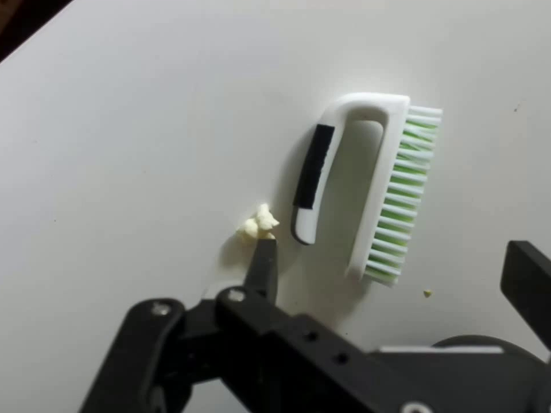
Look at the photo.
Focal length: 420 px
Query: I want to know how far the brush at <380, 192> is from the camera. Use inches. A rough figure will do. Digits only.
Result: 9
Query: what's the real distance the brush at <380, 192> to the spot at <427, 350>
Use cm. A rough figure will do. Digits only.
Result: 13
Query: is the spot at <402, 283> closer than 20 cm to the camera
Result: No
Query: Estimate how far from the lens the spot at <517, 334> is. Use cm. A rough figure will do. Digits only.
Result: 28
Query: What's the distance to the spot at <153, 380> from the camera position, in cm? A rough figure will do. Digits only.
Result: 9
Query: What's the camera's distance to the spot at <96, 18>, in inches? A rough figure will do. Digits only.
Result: 9
